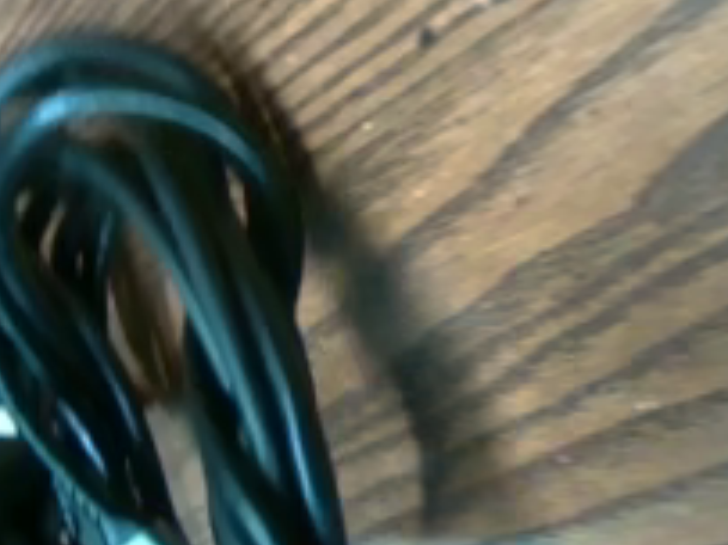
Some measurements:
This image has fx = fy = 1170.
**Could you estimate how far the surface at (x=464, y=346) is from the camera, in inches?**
roughly 6.2 inches

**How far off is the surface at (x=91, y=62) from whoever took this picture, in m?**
roughly 0.182 meters

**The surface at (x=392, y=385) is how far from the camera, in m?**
roughly 0.176 meters

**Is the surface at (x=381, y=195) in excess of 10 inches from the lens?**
no

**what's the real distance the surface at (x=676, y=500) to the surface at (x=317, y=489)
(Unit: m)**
roughly 0.054 meters

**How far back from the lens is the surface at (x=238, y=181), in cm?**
roughly 17.2 centimeters

